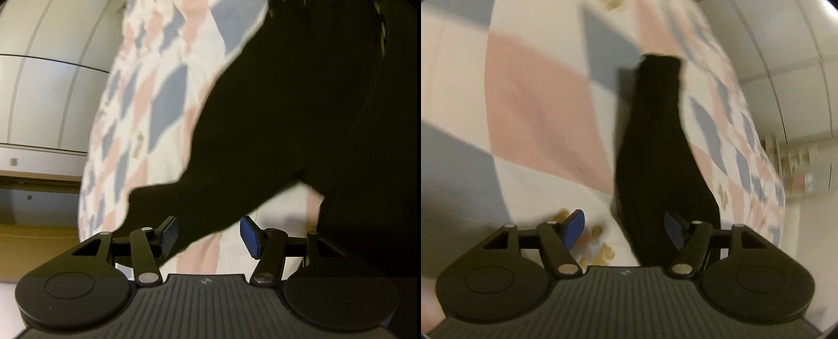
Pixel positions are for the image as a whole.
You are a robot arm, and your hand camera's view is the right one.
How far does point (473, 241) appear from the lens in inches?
3.94

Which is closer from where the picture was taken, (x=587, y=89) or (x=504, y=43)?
(x=504, y=43)

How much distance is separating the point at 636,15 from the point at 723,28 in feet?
5.09

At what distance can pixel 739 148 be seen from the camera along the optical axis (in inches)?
21.86

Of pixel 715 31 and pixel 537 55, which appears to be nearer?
pixel 537 55

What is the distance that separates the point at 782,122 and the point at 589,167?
2100mm

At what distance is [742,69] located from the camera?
1.37 metres

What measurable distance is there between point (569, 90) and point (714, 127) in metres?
0.34

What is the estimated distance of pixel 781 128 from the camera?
1506 millimetres

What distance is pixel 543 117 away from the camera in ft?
0.52

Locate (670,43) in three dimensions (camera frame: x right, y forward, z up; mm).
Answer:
(86, 317, 239)

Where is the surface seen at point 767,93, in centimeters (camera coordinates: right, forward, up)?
(132.1, 137.5, 68.7)

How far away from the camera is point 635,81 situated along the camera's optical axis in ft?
0.78

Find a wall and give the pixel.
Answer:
(786, 52)

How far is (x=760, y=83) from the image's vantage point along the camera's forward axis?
1.36 m

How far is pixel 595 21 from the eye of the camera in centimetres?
19.9

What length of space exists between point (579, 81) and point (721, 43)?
1737 mm

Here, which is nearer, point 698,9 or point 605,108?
point 605,108
